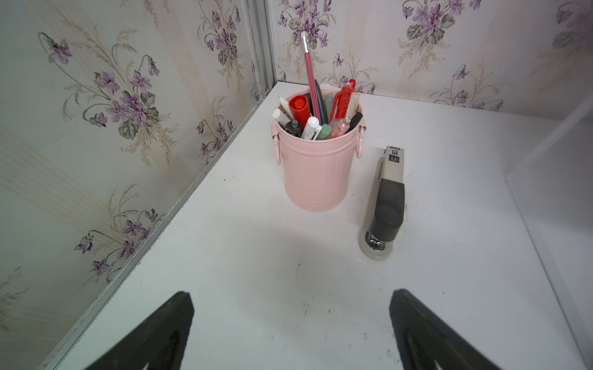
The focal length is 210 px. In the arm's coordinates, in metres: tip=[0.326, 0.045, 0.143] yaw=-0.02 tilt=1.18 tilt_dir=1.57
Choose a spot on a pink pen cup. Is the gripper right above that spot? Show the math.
Pink pen cup: pixel (315, 170)
Going straight down, the gripper lands at: (301, 337)
Error right in the picture ≈ 0.022 m
Error up in the picture ≈ 0.129 m
Picture right, in the arm's axes = (cos(yaw), sin(yaw)) = (cos(-0.02), sin(-0.02)) = (1.000, -0.020)
Picture up, in the arm's axes = (-sin(yaw), cos(yaw)) = (0.020, 1.000)
Move = error right * picture right + error up * picture up = 0.022 * (1.000, -0.020) + 0.129 * (0.020, 1.000) = (0.025, 0.129) m
Goal = tip + move = (0.326, 0.045) + (0.025, 0.129) = (0.351, 0.174) m
Length of the move = sqrt(0.025^2 + 0.129^2) = 0.131 m
Lined up (within 0.02 m)? 0.131 >= 0.02, so no
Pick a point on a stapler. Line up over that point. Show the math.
Stapler: pixel (386, 198)
Going straight down, the gripper lands at: (301, 337)
Error right in the picture ≈ 0.096 m
Error up in the picture ≈ 0.107 m
Picture right, in the arm's axes = (cos(yaw), sin(yaw)) = (cos(-0.02), sin(-0.02)) = (1.000, -0.020)
Picture up, in the arm's axes = (-sin(yaw), cos(yaw)) = (0.020, 1.000)
Move = error right * picture right + error up * picture up = 0.096 * (1.000, -0.020) + 0.107 * (0.020, 1.000) = (0.098, 0.105) m
Goal = tip + move = (0.326, 0.045) + (0.098, 0.105) = (0.424, 0.150) m
Length of the move = sqrt(0.098^2 + 0.105^2) = 0.144 m
Already lined up (within 0.02 m)? 0.144 >= 0.02, so no
